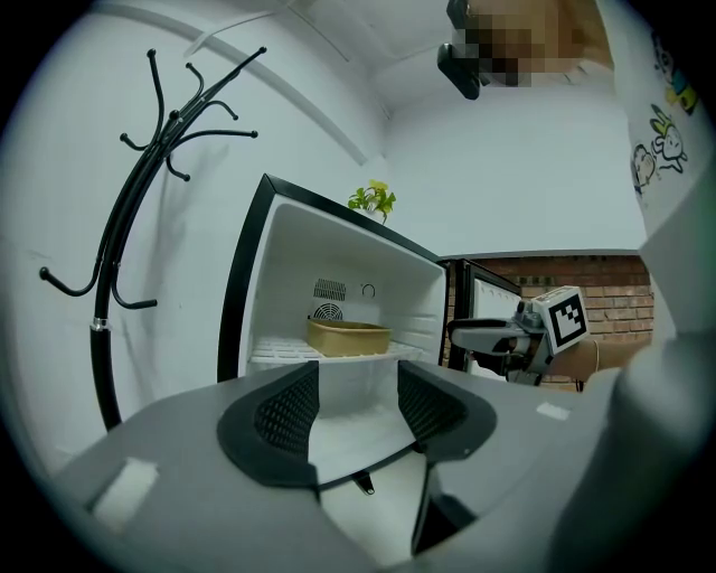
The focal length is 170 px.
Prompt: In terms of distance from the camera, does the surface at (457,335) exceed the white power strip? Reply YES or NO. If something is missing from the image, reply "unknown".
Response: unknown

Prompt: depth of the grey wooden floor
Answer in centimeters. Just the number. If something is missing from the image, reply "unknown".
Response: unknown

